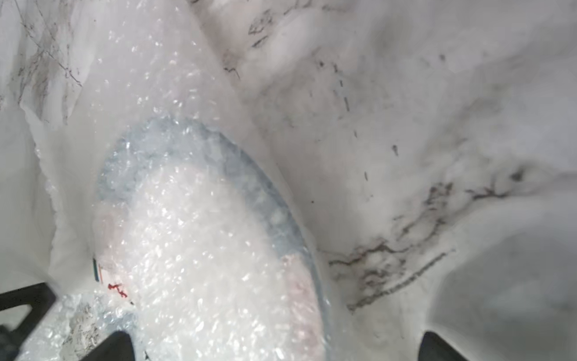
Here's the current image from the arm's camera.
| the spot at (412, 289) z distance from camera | 10.7 cm. |
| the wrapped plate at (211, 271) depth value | 14.2 cm. |
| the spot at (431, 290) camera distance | 10.4 cm. |
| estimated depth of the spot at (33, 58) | 27.1 cm. |
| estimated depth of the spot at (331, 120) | 11.7 cm. |
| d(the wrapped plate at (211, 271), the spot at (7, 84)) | 35.8 cm. |
